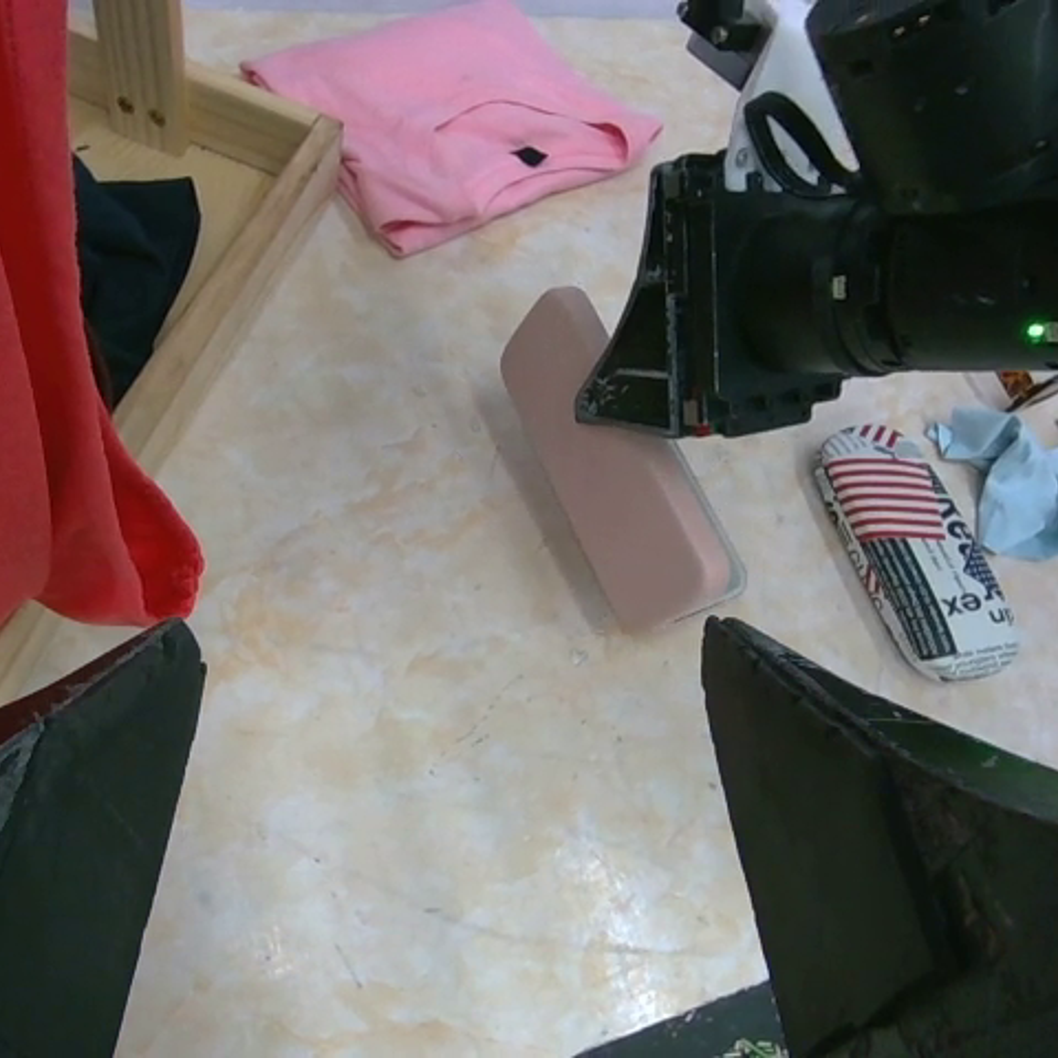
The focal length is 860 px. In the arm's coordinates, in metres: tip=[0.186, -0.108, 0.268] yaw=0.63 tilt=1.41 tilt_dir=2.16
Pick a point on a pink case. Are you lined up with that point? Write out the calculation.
Pink case: pixel (613, 497)
Going straight down, the gripper lands at: (342, 878)
Error right in the picture ≈ 0.109 m
Error up in the picture ≈ 0.157 m
Picture right, in the arm's axes = (cos(yaw), sin(yaw)) = (cos(0.63), sin(0.63)) = (0.808, 0.589)
Picture up, in the arm's axes = (-sin(yaw), cos(yaw)) = (-0.589, 0.808)
Move = error right · picture right + error up · picture up = 0.109 · (0.808, 0.589) + 0.157 · (-0.589, 0.808) = (-0.004, 0.191) m
New position = tip + move = (0.186, -0.108) + (-0.004, 0.191) = (0.182, 0.083) m
Distance to move = √((-0.004)² + 0.191²) = 0.191 m
Lined up (within 0.02 m)? 0.191 ≥ 0.02, so no
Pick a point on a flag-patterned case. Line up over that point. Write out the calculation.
Flag-patterned case: pixel (922, 578)
Going straight down, the gripper lands at: (342, 878)
Error right in the picture ≈ 0.303 m
Error up in the picture ≈ 0.157 m
Picture right, in the arm's axes = (cos(yaw), sin(yaw)) = (cos(0.63), sin(0.63)) = (0.808, 0.589)
Picture up, in the arm's axes = (-sin(yaw), cos(yaw)) = (-0.589, 0.808)
Move = error right · picture right + error up · picture up = 0.303 · (0.808, 0.589) + 0.157 · (-0.589, 0.808) = (0.152, 0.305) m
New position = tip + move = (0.186, -0.108) + (0.152, 0.305) = (0.338, 0.197) m
Distance to move = √(0.152² + 0.305²) = 0.341 m
Already lined up (within 0.02 m)? 0.341 ≥ 0.02, so no
